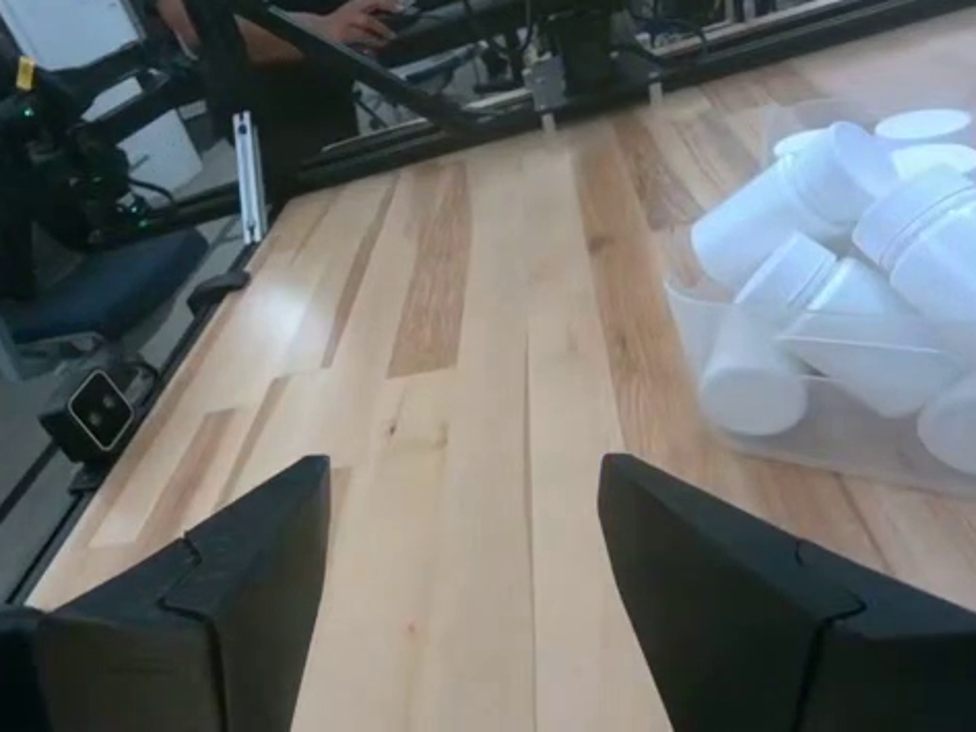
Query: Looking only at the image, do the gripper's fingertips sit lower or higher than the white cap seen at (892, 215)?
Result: Lower
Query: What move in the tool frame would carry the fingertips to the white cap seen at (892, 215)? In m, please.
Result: 0.160 m right; 0.023 m up; 0.141 m forward
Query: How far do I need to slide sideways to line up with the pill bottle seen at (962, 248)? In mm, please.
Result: 167 mm right
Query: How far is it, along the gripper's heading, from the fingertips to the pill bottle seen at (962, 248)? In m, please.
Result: 0.115 m
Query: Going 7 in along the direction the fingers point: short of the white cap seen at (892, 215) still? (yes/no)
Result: No
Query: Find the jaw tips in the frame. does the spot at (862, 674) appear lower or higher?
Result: Lower
